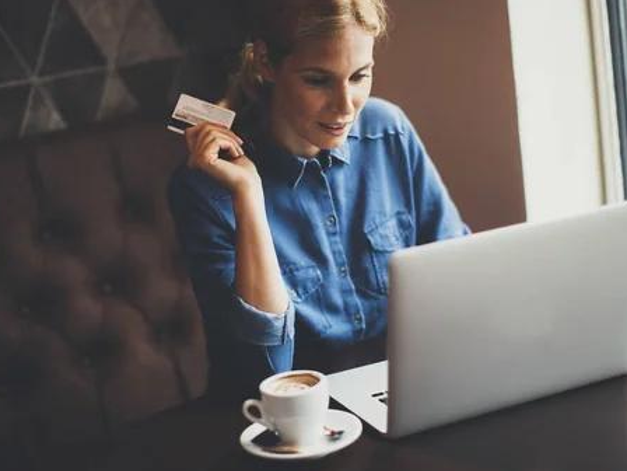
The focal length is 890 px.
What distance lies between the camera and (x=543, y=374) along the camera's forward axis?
3.01 ft

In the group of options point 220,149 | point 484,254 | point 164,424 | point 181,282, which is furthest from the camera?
point 181,282

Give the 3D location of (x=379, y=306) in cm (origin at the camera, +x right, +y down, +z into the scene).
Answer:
(10, 11, 139)

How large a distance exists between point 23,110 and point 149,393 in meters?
0.58

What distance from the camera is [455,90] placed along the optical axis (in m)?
1.77

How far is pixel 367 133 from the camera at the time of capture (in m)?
1.46

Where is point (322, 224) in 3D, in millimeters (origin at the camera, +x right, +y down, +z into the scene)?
(14, -16, 1363)

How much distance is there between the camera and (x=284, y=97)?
4.28 feet

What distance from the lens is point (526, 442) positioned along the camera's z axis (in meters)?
0.85

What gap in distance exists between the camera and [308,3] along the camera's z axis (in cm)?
123

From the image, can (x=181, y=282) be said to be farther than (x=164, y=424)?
Yes

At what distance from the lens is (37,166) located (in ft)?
5.01

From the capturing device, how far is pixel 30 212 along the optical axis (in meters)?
1.52

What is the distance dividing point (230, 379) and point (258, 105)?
46 centimetres

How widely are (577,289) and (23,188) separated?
98 cm

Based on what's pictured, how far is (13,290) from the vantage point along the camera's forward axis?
1523 mm

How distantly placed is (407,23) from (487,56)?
0.67 feet

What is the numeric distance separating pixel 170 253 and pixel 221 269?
454 millimetres

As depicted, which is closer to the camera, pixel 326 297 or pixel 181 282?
pixel 326 297

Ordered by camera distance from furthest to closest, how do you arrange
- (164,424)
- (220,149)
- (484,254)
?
(220,149) > (164,424) > (484,254)

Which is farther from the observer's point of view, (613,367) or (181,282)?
(181,282)

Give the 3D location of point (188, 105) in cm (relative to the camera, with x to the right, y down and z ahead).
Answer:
(-16, -17, 117)

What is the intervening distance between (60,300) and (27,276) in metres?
0.07
